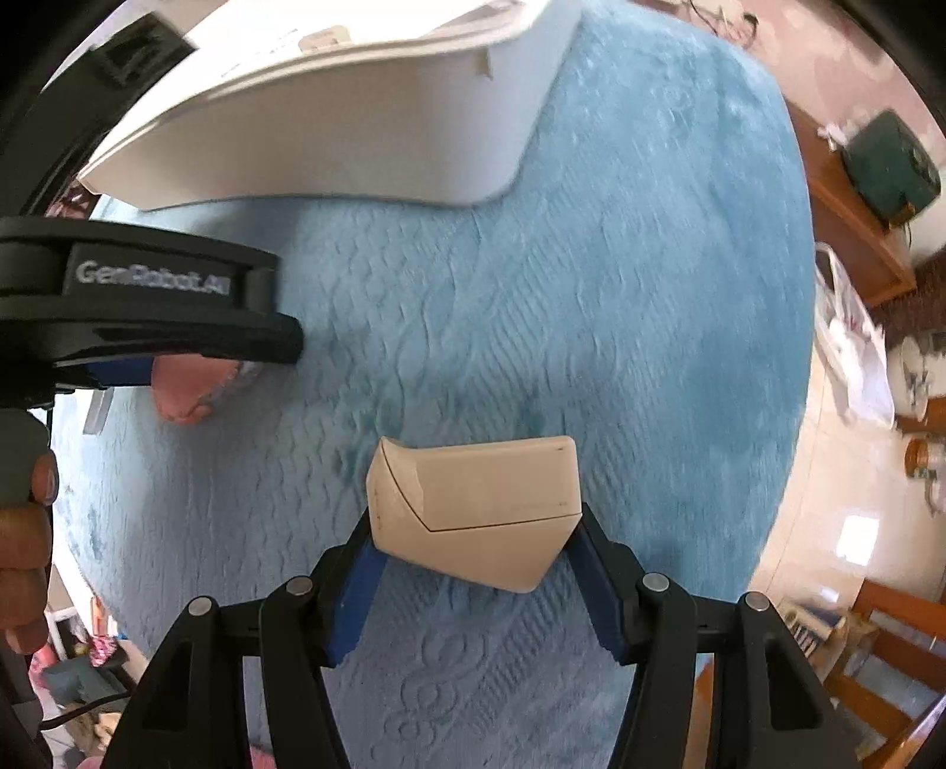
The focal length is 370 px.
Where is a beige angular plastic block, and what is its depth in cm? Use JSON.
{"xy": [479, 509], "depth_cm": 9.3}
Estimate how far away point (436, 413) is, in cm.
12.9
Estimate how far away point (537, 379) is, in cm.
12.6
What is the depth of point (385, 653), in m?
0.126
